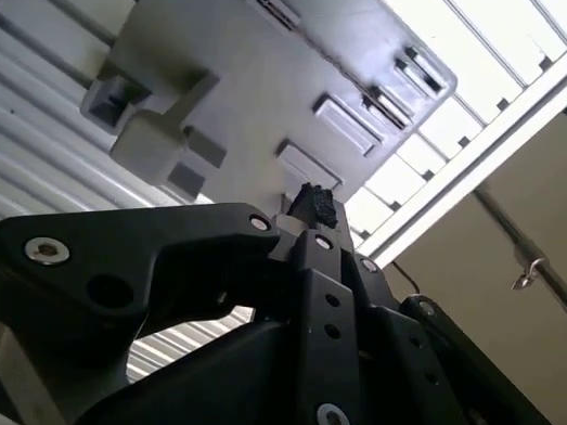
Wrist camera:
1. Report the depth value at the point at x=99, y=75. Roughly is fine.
About 0.33 meters from the camera.
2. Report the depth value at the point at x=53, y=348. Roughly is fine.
About 0.07 meters from the camera.
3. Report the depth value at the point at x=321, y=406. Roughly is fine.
About 0.06 meters from the camera.
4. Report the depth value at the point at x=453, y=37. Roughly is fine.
About 0.31 meters from the camera.
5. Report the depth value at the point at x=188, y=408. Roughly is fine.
About 0.06 meters from the camera.
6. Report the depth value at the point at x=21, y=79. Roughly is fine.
About 0.34 meters from the camera.
